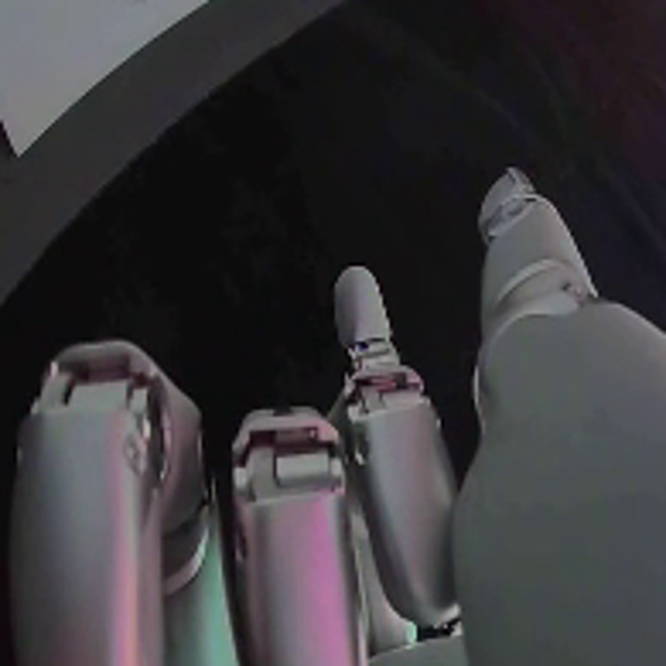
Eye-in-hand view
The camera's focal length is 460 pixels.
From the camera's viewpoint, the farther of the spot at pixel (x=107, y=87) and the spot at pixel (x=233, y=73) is the spot at pixel (x=233, y=73).
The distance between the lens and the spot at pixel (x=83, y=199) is 28.5 cm.
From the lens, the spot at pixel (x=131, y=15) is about 20.9 cm away.
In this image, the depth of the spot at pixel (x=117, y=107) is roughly 25.5 cm.
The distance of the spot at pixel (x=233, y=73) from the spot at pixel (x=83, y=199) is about 12.9 cm.
